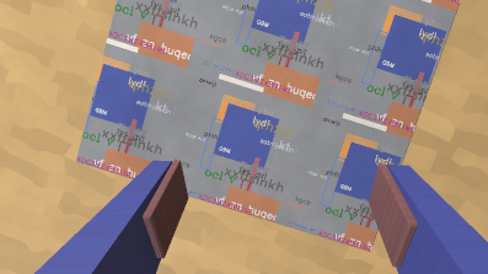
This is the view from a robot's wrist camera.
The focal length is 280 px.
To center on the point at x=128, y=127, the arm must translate left.
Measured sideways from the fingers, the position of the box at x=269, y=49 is 0.8cm left.
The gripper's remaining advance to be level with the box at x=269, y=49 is 15.1cm.
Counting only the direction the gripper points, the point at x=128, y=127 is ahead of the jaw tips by 11.7cm.
